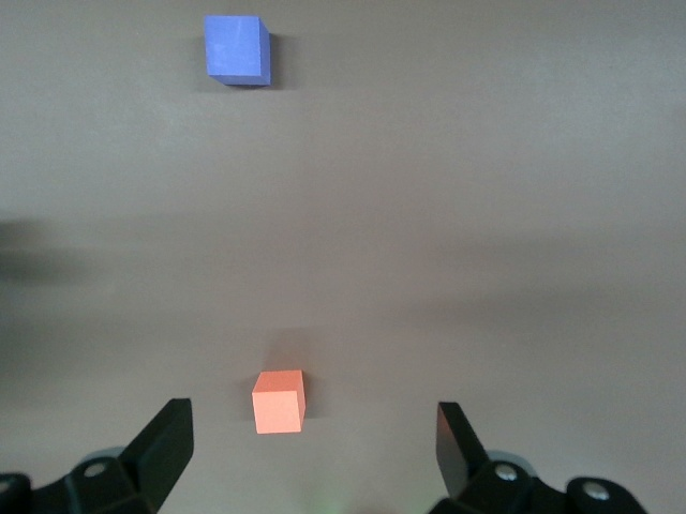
**Question:** Placing a thin print of this photo face up on a lightbox and looking down, which side would the blue block at x=237, y=40 appear on: left or right?
**Answer:** left

**Question:** Cutting away the image from the top down, is the blue block at x=237, y=40 gone before the orange block at x=280, y=390?
**Answer:** yes

